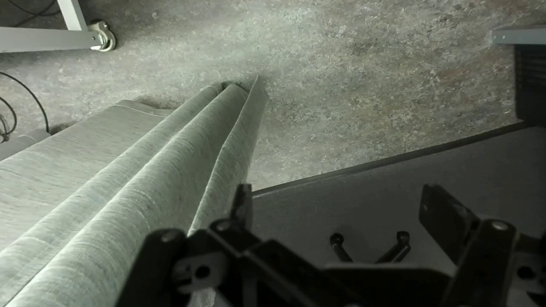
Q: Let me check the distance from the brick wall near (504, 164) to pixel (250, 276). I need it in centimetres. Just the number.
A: no brick wall in this image
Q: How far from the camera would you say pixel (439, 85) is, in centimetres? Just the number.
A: 131
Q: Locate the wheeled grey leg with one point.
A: (50, 40)
